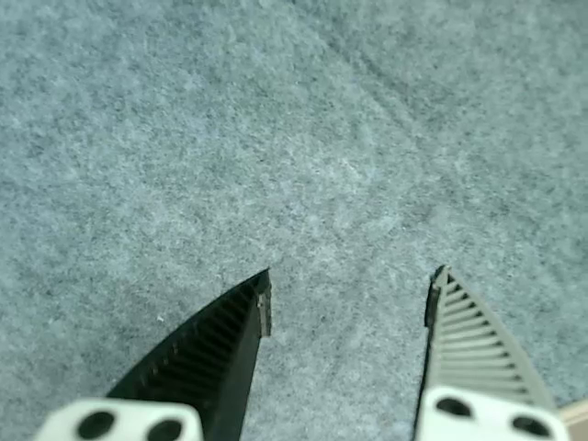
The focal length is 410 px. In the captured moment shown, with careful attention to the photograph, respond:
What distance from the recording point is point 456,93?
139 millimetres

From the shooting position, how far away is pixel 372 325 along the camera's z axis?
16.2 cm

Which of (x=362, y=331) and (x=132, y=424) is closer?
(x=132, y=424)

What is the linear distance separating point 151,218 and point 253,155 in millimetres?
43

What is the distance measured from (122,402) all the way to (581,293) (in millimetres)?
165

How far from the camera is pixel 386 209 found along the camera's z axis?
14.9 centimetres

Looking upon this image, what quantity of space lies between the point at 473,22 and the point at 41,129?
147 mm

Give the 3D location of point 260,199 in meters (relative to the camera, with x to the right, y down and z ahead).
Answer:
(-0.011, -0.007, 0.148)

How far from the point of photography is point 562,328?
0.538 feet

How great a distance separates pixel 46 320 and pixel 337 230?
0.383 feet

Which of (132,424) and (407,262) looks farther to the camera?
(407,262)

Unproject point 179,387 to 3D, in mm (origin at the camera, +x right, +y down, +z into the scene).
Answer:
(-22, 33, 82)

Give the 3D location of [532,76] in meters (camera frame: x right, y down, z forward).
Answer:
(0.080, -0.047, 0.138)

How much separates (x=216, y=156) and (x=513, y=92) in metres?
0.102

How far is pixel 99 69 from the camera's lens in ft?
0.446

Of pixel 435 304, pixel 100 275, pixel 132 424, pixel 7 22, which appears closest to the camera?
pixel 132 424

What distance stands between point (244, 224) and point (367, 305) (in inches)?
2.22

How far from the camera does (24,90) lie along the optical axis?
0.450ft

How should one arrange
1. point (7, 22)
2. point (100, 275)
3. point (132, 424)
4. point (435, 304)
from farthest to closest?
point (100, 275) > point (7, 22) > point (435, 304) > point (132, 424)

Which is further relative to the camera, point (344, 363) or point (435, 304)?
point (344, 363)

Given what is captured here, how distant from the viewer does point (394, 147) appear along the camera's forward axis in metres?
0.144

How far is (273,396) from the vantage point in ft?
0.555

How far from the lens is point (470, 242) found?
15.4 cm
